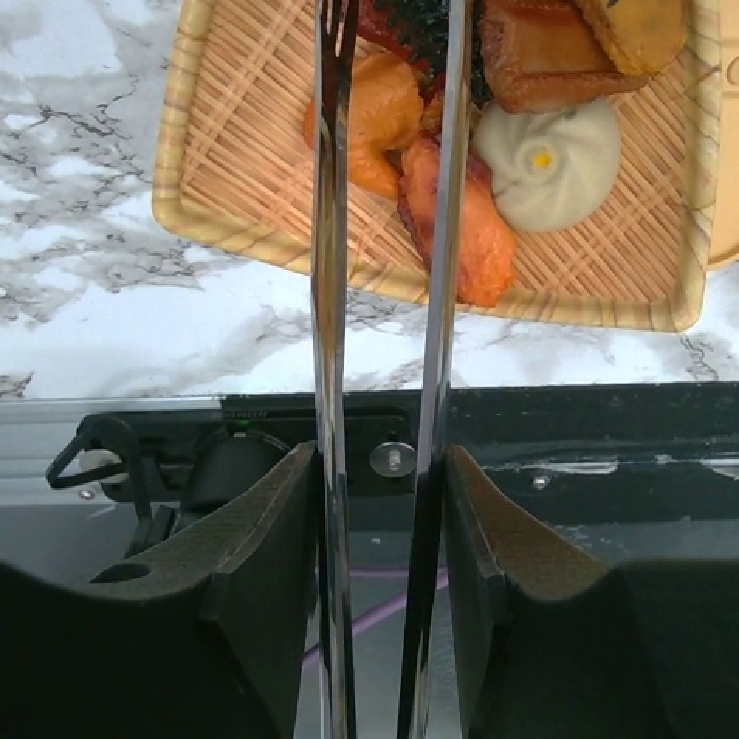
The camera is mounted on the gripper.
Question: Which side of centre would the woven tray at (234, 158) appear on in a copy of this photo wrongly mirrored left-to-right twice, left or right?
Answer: left

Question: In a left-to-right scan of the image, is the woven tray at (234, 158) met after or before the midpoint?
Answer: before

